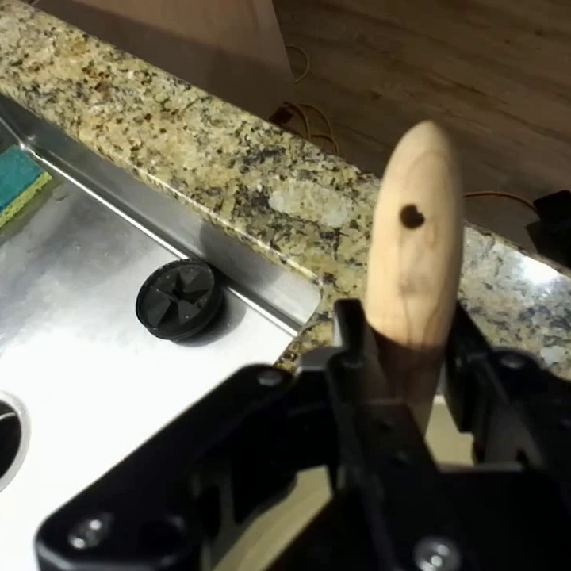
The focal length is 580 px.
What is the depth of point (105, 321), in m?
0.594
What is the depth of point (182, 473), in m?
0.094
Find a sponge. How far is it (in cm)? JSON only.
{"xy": [10, 181], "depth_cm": 67.4}
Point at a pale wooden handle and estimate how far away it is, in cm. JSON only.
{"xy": [415, 254], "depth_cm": 13.7}
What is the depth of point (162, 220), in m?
0.558
